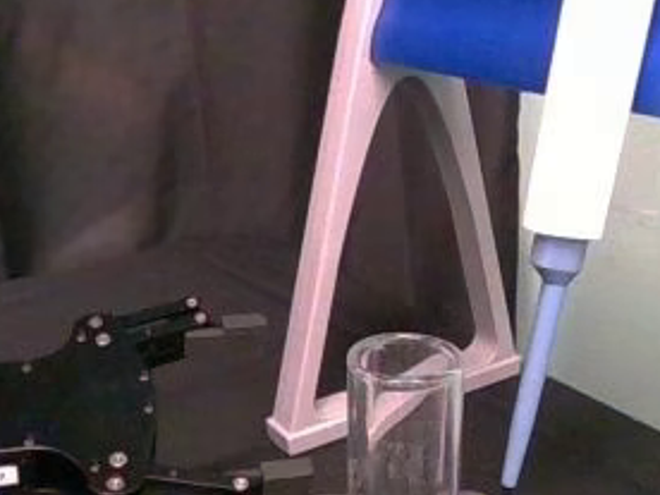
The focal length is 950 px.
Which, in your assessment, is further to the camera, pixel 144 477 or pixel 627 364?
pixel 627 364

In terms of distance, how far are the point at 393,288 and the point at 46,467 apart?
2.178 feet

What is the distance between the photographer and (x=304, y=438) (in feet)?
1.69

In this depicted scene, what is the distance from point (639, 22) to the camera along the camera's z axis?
0.31 m

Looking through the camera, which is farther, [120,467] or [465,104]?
[465,104]

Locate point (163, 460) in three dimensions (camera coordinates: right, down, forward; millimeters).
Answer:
(-90, 116, 514)

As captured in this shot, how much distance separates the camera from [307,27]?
2.664 ft

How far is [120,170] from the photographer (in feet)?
2.57

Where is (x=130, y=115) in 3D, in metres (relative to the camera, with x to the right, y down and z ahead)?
(-0.164, -0.108, 0.772)

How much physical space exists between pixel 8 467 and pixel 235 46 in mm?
534

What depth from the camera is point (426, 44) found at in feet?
1.42

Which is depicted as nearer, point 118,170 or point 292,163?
point 118,170

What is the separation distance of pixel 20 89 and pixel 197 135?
6.14 inches

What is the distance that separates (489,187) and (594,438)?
441 millimetres

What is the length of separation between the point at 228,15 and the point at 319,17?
8.2cm

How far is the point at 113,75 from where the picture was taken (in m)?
0.75

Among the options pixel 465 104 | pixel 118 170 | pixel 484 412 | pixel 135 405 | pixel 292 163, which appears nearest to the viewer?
pixel 135 405

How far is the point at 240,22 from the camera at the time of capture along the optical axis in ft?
2.58

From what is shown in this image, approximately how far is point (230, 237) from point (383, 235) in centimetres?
18.6

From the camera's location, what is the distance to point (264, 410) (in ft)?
1.82

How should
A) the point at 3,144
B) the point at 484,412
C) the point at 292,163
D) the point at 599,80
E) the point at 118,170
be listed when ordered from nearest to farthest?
the point at 599,80 < the point at 484,412 < the point at 3,144 < the point at 118,170 < the point at 292,163

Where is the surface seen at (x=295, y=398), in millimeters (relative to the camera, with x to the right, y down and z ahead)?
(-19, 82, 515)

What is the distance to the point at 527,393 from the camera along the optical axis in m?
0.35
